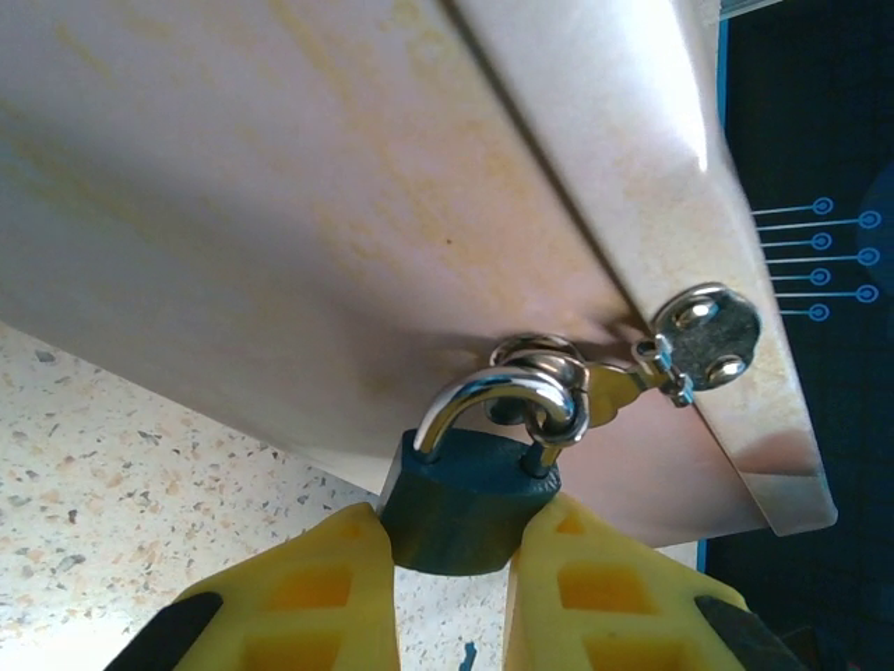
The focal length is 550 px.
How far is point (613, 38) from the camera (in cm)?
4.0
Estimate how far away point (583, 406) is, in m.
0.072
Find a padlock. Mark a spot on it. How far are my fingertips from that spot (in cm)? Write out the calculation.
Where the fingertips would meet: at (454, 534), depth ~ 9.3 cm
Padlock: at (461, 496), depth ~ 7.6 cm
Forward = object depth - fingertip depth = 7.6 - 9.3 = -1.7 cm
Right of the fingertips ~ 0.1 cm
Down from the fingertips ~ -1.1 cm
Total distance = sqrt(forward**2 + right**2 + down**2) = sqrt((-1.7)**2 + 0.1**2 + (-1.1)**2) = 2.0 cm
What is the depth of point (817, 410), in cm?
55.1
